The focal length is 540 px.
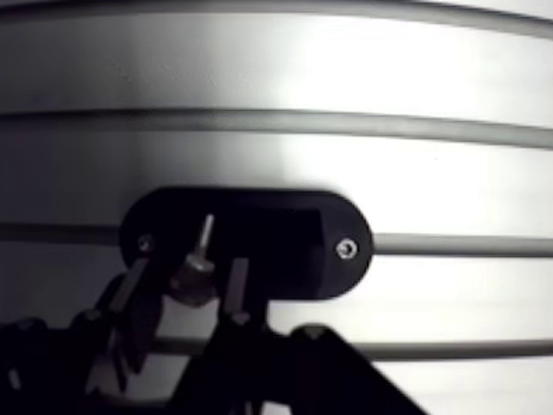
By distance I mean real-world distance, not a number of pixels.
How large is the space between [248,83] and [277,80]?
0.039 ft

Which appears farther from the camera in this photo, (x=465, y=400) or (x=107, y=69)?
(x=465, y=400)

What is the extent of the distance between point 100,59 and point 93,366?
0.147 meters

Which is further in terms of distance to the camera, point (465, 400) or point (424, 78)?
point (465, 400)

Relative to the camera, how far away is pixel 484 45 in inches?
8.32

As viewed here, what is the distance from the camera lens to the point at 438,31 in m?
0.211

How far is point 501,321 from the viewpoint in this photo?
0.756 feet

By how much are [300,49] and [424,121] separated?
60 mm

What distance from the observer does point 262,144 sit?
22.0 cm

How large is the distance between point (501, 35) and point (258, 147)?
11.6cm

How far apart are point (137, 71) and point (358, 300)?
0.445 feet

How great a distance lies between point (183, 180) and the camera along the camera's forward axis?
22.2 centimetres

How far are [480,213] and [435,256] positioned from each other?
0.090ft

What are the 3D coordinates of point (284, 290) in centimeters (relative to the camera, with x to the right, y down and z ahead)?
(0.3, 3.3, 21.3)

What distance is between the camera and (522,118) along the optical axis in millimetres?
216

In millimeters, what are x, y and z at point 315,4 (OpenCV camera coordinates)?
(16, -85, 215)

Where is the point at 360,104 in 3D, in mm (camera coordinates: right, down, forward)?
(34, -42, 216)

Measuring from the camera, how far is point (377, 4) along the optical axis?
0.215 m

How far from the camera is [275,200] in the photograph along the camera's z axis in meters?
0.217

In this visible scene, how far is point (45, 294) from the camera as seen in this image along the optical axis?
23.1 centimetres
